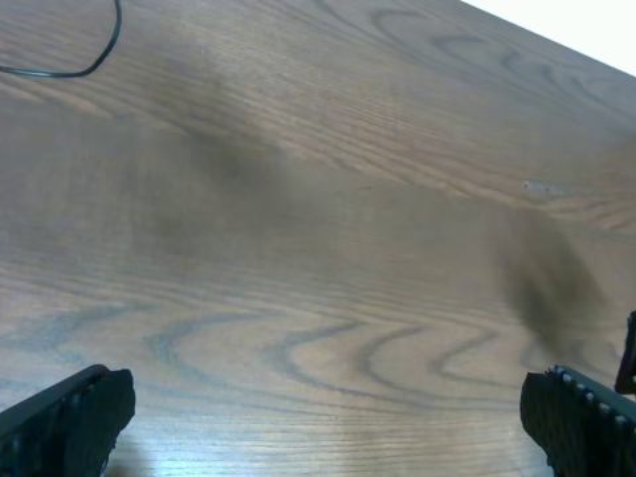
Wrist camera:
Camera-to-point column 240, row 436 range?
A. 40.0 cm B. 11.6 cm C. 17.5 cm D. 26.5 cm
A
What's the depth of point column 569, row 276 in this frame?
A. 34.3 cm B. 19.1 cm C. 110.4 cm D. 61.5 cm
D
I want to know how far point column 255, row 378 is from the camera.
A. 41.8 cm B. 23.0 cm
A
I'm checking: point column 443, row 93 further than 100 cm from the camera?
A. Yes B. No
B
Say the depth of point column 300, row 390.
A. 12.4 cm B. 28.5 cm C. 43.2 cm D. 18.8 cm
C
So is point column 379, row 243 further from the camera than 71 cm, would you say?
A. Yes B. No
B
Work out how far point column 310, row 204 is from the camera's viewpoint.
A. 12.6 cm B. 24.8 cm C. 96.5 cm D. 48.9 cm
D
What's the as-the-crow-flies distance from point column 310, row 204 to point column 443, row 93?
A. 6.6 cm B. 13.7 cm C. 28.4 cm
C
